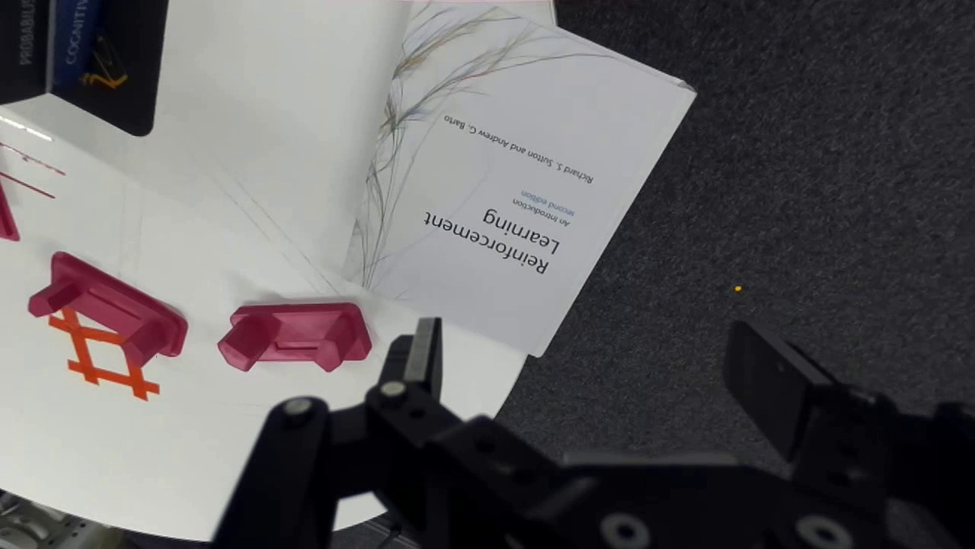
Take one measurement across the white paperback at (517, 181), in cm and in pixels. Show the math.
True size ≈ 18.1 cm
Endpoints: (381, 125), (618, 224)
Size in the image = √((618 − 381)² + (224 − 125)²) = 257 px
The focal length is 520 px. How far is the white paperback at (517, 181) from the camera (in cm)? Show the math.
Depth = focal length × true size ÷ size in the image = 520 × 18.1 ÷ 257 = 36.6 cm
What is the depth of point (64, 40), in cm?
38.2
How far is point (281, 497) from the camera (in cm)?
8.3
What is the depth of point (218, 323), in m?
0.551
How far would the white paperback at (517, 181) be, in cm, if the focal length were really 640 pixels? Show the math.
Depth = focal length × true size ÷ size in the image = 640 × 18.1 ÷ 257 = 45.1 cm
